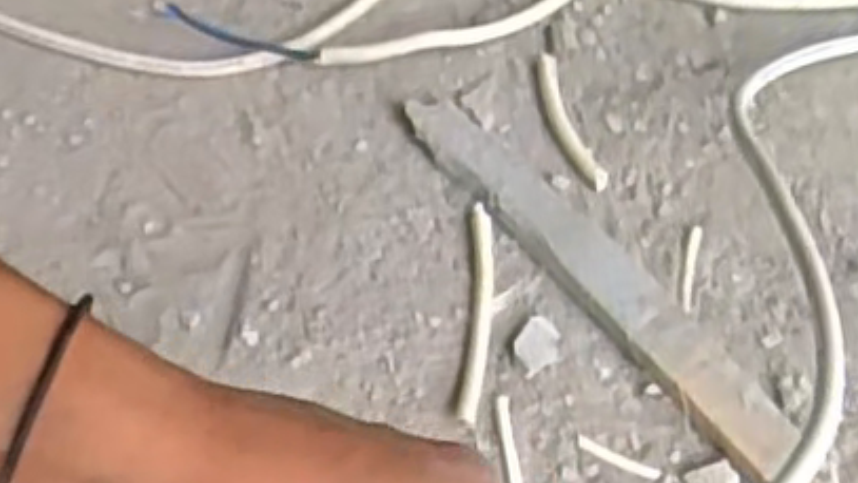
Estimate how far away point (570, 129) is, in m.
0.659
